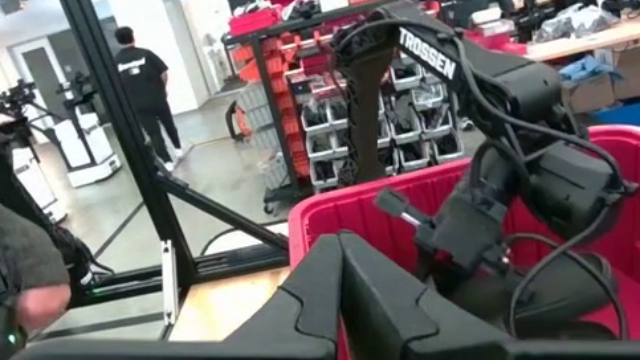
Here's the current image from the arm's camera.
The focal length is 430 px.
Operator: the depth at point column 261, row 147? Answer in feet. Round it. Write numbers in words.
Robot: ten feet
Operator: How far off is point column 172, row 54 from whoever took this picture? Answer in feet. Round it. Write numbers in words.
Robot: eighteen feet
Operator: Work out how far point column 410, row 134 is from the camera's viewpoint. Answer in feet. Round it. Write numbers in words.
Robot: eight feet
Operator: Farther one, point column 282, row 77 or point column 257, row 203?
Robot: point column 257, row 203
